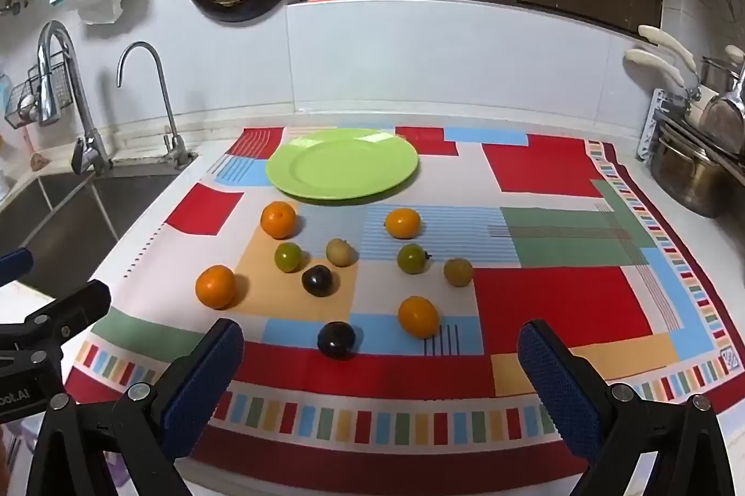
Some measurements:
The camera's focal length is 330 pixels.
Q1. Imagine a barrier running down the left edge of the frame. Which would be nearer to it sideways, the small orange at <278, 216> or the green fruit at <413, 258>?
A1. the small orange

Q2. In image coordinates where y increases downward, which object has the smaller y value: the small orange at <278, 216> or the large orange at <419, 316>?
A2. the small orange

